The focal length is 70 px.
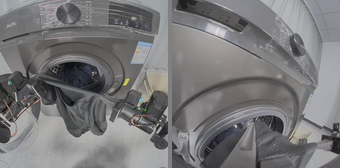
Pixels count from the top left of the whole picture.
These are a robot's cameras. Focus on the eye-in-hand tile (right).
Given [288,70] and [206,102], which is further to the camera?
[288,70]

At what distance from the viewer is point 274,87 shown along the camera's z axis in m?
0.166

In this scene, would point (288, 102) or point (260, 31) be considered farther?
point (288, 102)

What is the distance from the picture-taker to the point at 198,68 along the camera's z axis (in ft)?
0.264

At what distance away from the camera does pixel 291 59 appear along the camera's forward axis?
0.155 m

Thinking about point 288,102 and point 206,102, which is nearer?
point 206,102

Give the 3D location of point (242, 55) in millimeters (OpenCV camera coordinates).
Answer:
(-20, -43, 105)

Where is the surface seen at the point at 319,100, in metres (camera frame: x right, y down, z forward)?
(1.958, 0.509, 1.794)

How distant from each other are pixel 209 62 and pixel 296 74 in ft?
0.667

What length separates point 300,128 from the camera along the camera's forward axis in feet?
2.530

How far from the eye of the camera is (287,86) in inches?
7.08

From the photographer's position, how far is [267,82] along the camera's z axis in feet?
0.495

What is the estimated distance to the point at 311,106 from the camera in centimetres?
193.2

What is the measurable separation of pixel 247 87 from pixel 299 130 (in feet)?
3.426

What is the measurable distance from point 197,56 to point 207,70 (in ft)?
0.075

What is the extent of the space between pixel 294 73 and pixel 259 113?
0.132 metres

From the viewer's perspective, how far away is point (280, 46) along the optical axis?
0.127 meters

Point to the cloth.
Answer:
[278, 145]
